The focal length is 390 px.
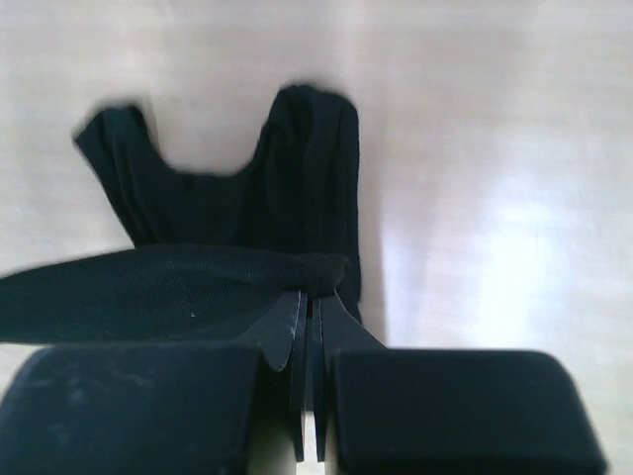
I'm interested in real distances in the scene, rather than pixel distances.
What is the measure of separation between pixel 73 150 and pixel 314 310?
0.949 feet

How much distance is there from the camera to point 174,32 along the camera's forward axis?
0.848 ft

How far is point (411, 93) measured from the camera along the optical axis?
235mm

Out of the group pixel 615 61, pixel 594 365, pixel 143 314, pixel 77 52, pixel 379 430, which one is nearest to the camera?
pixel 379 430

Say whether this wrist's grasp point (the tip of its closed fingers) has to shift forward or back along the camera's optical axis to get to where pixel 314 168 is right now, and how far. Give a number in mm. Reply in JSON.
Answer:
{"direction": "forward", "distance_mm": 103}

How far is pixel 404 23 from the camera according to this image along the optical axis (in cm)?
22.6

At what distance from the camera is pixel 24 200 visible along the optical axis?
32.6 centimetres

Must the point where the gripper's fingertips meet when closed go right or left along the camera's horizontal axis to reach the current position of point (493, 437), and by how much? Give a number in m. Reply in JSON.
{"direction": "right", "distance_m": 0.016}

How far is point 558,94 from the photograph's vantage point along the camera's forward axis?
0.715ft

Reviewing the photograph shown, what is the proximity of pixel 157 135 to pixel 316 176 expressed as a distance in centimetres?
12.5

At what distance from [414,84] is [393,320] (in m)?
0.16

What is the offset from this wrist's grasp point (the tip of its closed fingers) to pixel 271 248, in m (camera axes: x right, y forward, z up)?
(-0.030, 0.126, 0.010)

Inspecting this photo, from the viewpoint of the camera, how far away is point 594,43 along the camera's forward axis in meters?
0.21

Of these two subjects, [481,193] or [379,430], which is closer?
[379,430]

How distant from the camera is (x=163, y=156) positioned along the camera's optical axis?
28.5 cm

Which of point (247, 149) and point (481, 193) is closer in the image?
point (481, 193)

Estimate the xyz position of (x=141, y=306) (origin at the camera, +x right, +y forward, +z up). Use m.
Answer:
(-0.071, 0.155, -0.028)

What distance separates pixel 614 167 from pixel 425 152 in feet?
0.35

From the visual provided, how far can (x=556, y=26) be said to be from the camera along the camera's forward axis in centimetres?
21.0

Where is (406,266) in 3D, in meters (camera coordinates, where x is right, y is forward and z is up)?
(0.060, 0.265, -0.020)

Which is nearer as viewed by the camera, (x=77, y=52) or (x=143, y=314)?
(x=143, y=314)

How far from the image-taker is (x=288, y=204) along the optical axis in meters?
0.26

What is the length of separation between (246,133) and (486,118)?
0.504 ft

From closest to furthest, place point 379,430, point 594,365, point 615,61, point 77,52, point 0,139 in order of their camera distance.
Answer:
point 379,430, point 615,61, point 594,365, point 77,52, point 0,139

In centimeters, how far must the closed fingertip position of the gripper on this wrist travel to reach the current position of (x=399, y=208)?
12.6

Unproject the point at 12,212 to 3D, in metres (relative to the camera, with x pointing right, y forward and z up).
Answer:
(-0.265, 0.333, 0.021)

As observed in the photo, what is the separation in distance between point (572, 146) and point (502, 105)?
0.05 m
